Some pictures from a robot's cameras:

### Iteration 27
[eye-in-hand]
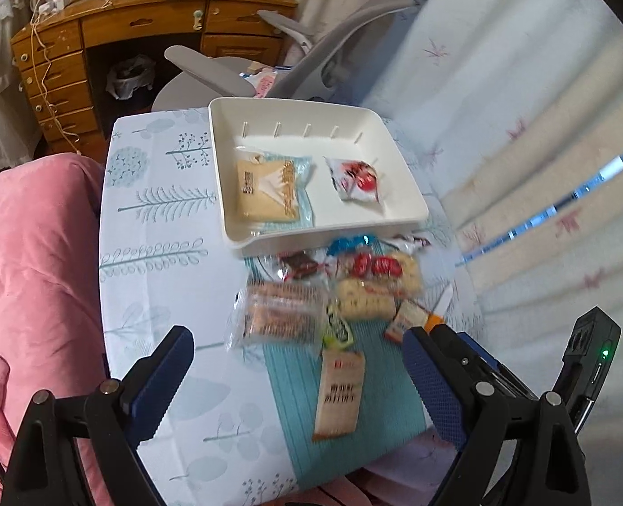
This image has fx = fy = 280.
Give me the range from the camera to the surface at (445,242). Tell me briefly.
Roughly 545 millimetres from the viewpoint.
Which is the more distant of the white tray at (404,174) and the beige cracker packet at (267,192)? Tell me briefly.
The white tray is deeper.

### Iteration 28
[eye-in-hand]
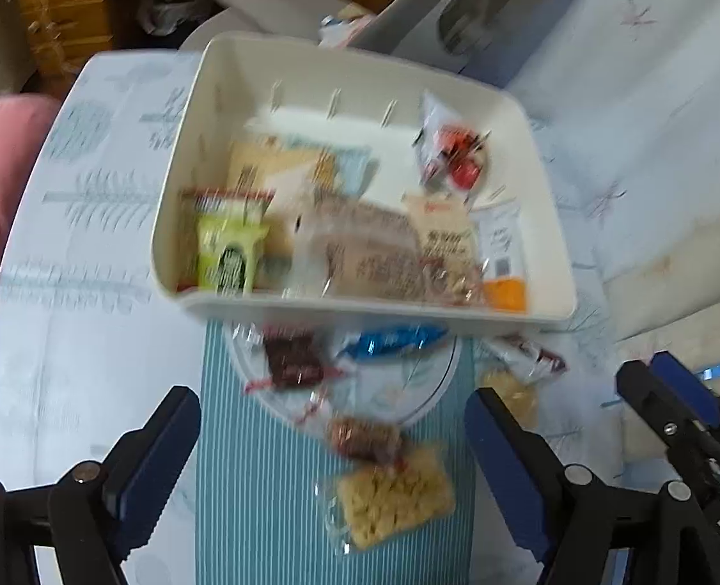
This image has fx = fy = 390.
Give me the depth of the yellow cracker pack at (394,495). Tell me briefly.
262 millimetres from the camera.
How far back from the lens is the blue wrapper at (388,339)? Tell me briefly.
283 millimetres or so.
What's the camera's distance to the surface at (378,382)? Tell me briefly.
316 millimetres, roughly.
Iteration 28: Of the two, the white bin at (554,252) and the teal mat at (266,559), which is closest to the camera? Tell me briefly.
It looks like the teal mat is nearer.
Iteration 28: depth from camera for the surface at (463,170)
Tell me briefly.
The depth is 368 millimetres.
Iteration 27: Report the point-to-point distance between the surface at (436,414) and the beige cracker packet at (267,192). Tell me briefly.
Just about 367 millimetres.
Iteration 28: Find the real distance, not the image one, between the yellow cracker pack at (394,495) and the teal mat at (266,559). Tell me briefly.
Around 110 millimetres, point to point.
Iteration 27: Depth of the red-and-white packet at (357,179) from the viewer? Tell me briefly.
The depth is 442 millimetres.
